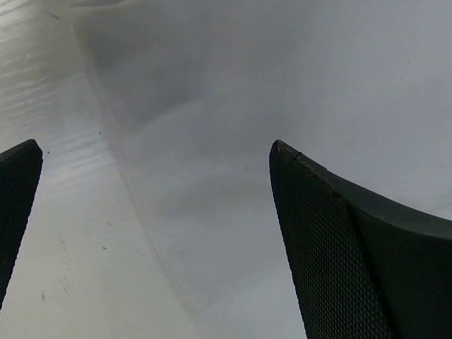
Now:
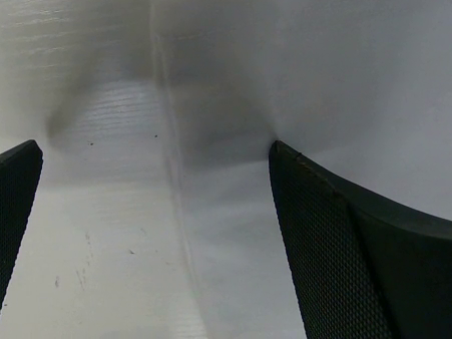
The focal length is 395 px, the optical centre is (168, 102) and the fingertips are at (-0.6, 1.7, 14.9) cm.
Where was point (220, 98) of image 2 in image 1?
[143, 90]
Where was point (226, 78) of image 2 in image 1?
[142, 73]
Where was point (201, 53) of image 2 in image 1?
[118, 55]
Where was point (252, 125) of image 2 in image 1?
[175, 110]
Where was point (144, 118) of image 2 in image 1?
[87, 120]
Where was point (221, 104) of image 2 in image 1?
[145, 95]
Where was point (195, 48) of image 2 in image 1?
[112, 52]
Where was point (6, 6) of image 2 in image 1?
out of view
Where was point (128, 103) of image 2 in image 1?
[71, 108]
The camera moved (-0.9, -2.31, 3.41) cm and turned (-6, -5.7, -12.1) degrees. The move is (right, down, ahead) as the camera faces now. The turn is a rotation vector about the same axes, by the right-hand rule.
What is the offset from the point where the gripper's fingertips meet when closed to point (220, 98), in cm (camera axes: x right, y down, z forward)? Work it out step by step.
Match in image 1: (143, 90)
Lens distortion: small
Corrected for the turn = (143, 90) rotated by (6, 5.7, 12.1) degrees = (190, 48)
Parallax in y = 48 − 98 = -50 px
Pixels from centre = 48 − 102 = -54 px
Depth = (focal length × move down − pixels from centre × move ahead) / parallax = (395 × (-2.31) − (-54) × 3.41) / (-50) = (-912.45 − (-184.14)) / (-50) = -728.31 / (-50) = 14.6 cm
Right of the camera = (x − centre x) × depth / focal length = (220 − 168) × 14.6 / 395 = 1.9 cm
Down from the camera = (y − centre y) × depth / focal length = (98 − 102) × 14.6 / 395 = -0.1 cm
Offset = (right, down, depth) − fingertips = (1.9, -0.1, 14.6) − (-0.6, 1.7, 14.9) = (2.5, -1.8, -0.3) cm
Would the fingertips close on that exact spot? maybe
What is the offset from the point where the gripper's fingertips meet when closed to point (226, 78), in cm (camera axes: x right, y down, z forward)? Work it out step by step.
Match in image 1: (142, 73)
Lens distortion: small
Corrected for the turn = (142, 73) rotated by (6, 5.7, 12.1) degrees = (192, 31)
Parallax in y = 31 − 78 = -47 px
Pixels from centre = 31 − 102 = -71 px
Depth = (focal length × move down − pixels from centre × move ahead) / parallax = (395 × (-2.31) − (-71) × 3.41) / (-47) = (-912.45 − (-242.11)) / (-47) = -670.34 / (-47) = 14.3 cm
Right of the camera = (x − centre x) × depth / focal length = (226 − 168) × 14.3 / 395 = 2.1 cm
Down from the camera = (y − centre y) × depth / focal length = (78 − 102) × 14.3 / 395 = -0.9 cm
Offset = (right, down, depth) − fingertips = (2.1, -0.9, 14.3) − (-0.6, 1.7, 14.9) = (2.7, -2.6, -0.6) cm
Would the fingertips close on that exact spot? no
